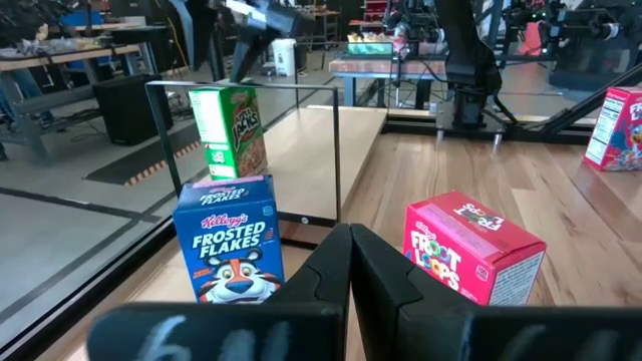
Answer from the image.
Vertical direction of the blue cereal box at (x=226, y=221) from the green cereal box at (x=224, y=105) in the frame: down
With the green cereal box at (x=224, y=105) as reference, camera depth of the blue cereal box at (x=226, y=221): closer.
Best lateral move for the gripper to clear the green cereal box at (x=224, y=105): right.
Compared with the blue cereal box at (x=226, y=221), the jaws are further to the right in the image.
